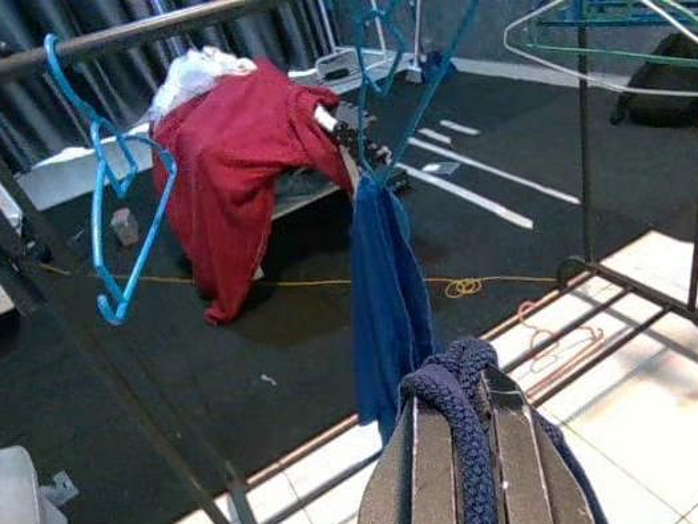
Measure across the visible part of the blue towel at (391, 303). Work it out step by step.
True span ≈ 10.8 cm
Opposite edges: (353, 305), (429, 303)
Span in the image = √((429 − 353)² + (305 − 303)²) = 76 px
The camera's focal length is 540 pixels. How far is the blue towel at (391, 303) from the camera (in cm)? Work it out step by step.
Depth = focal length × true span ÷ span in the image = 540 × 10.8 ÷ 76 = 76.7 cm
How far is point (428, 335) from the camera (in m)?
0.76
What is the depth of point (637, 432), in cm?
112.1
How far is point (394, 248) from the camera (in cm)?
69.4
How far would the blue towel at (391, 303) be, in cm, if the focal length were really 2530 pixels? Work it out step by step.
Depth = focal length × true span ÷ span in the image = 2530 × 10.8 ÷ 76 = 359.5 cm
